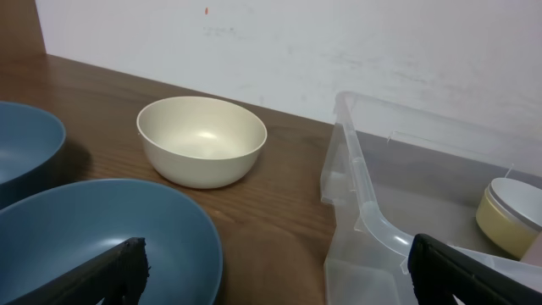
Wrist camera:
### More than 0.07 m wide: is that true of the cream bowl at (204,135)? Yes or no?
Yes.

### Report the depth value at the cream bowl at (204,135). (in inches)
17.6 in.

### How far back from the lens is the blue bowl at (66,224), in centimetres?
23.5 cm.

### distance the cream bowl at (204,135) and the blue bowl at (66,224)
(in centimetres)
23.9 cm.

